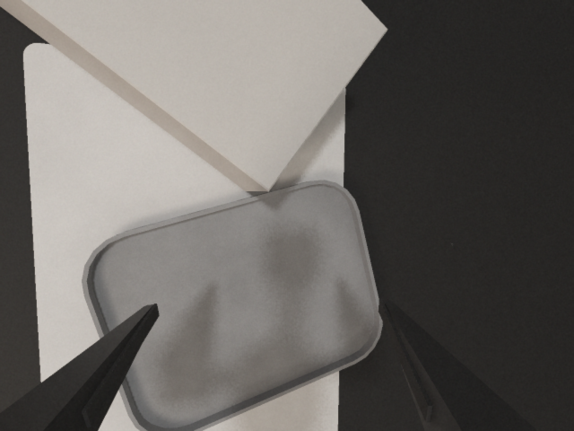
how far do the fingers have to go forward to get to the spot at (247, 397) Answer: Approximately 77 millimetres.
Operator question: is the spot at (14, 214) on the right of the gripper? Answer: No.
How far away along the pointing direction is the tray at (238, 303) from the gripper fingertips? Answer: Approximately 95 millimetres.
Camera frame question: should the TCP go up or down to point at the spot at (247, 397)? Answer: Down.
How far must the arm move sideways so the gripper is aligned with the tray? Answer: 29 millimetres to the left.
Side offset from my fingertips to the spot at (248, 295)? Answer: 22 millimetres to the left.
